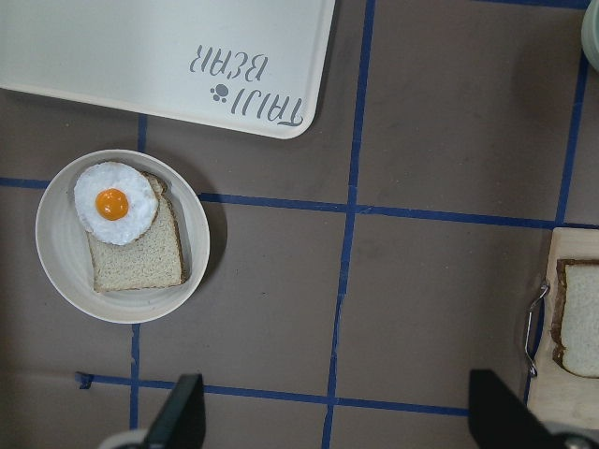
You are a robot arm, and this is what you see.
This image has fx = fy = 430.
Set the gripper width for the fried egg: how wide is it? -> 9 cm
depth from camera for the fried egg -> 47 cm
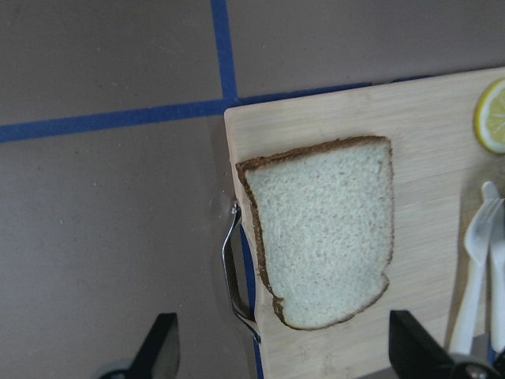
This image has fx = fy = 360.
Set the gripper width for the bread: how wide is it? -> 10 cm
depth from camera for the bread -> 25 cm
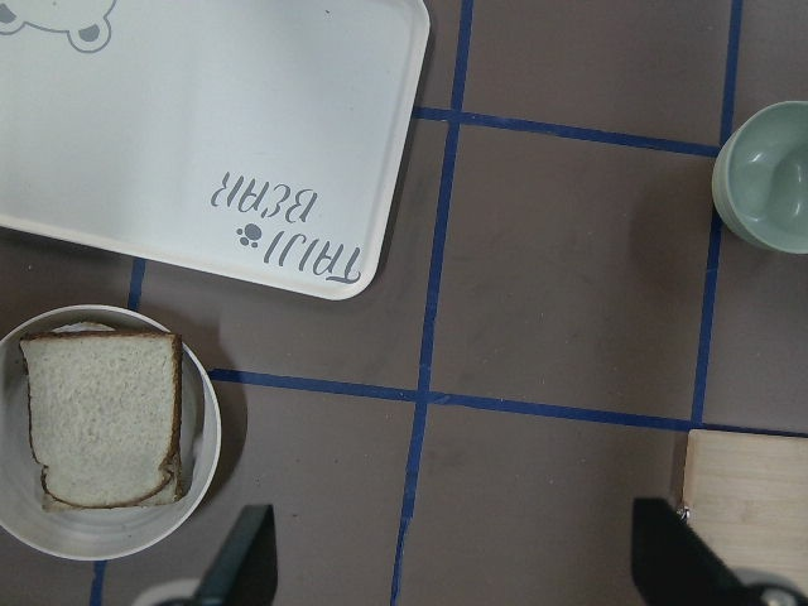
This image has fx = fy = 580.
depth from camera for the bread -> 45 cm
